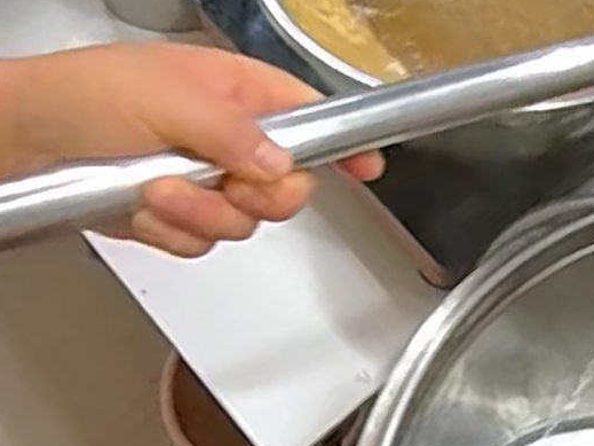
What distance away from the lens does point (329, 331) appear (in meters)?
0.73

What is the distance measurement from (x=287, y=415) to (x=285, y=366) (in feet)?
0.14

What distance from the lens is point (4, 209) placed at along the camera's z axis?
1.016 ft

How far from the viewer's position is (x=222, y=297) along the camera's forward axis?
78.1cm

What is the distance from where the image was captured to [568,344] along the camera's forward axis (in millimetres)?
965

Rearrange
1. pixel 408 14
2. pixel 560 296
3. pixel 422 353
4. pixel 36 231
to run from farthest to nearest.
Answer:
pixel 560 296
pixel 408 14
pixel 422 353
pixel 36 231

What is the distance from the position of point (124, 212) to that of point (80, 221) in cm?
1.5

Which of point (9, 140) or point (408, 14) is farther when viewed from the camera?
point (408, 14)

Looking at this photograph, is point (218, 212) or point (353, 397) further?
point (353, 397)

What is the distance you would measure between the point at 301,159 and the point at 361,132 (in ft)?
0.09

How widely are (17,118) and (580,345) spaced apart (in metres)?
0.79

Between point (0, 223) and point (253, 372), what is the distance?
0.45 meters

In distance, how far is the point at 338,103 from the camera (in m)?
0.35

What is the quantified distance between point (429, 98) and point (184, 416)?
0.90 meters

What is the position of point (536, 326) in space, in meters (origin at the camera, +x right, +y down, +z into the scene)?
(0.273, 0.118, 0.961)

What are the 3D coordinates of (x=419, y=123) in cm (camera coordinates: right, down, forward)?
(5.1, -4.2, 36.0)

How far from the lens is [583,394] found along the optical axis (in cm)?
101.0

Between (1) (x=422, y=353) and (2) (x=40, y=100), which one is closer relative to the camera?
(2) (x=40, y=100)

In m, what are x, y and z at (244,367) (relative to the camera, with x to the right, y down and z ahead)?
(-0.043, 0.121, 0.737)

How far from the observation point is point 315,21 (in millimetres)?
661

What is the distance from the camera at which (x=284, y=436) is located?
2.275 feet

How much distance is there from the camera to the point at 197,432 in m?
1.17

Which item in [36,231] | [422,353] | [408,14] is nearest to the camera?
[36,231]
